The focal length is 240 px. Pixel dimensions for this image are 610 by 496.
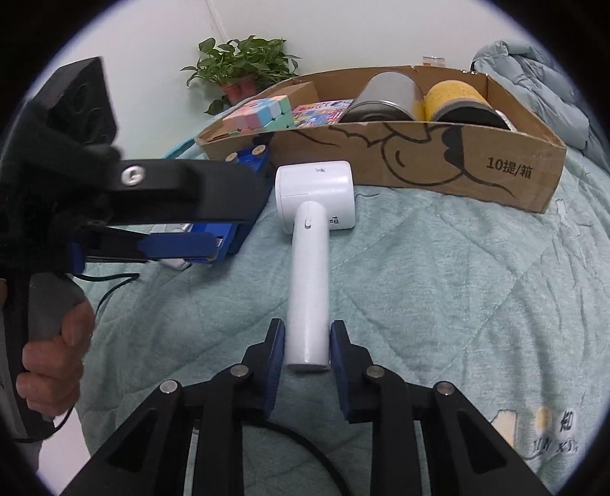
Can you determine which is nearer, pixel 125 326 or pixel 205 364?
pixel 205 364

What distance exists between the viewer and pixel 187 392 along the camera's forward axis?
6.5 cm

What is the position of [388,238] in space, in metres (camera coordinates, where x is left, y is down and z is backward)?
(-0.062, -0.019, -0.170)

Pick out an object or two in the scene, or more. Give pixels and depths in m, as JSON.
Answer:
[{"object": "quilt", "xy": [438, 290], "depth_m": 0.131}, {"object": "hair dryer", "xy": [310, 244], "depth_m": 0.147}, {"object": "cardboard box", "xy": [457, 160], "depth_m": 0.149}]

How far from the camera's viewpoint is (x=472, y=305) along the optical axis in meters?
0.116

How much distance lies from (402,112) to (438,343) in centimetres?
16.9

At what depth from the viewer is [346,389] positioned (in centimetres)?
7.2

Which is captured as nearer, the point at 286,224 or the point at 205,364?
the point at 205,364

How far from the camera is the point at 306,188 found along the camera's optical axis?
0.540 feet

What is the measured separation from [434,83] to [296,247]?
1.514ft

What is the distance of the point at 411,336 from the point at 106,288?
1.191 ft

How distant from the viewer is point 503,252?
128 mm

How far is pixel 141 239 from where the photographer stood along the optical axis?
0.124 m

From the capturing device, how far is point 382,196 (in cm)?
20.0

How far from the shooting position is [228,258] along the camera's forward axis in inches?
8.12

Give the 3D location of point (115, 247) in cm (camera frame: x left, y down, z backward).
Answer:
(11.7, -1.0, -10.7)

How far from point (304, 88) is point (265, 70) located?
1.678 ft

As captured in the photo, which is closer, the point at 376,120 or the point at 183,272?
the point at 376,120
